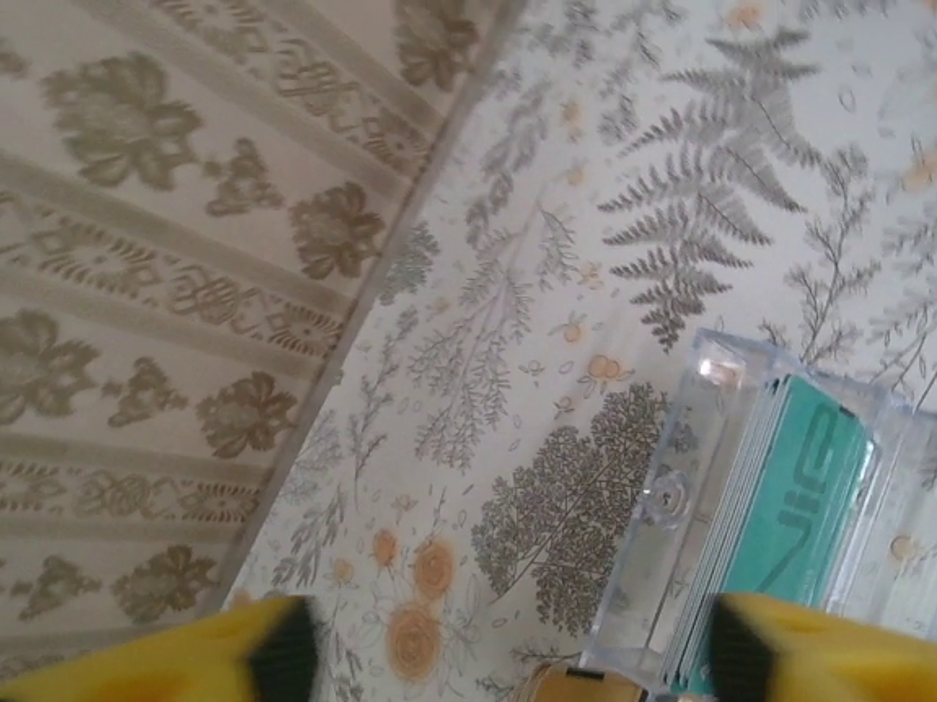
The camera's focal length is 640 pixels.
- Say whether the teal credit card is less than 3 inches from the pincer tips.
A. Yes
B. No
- B
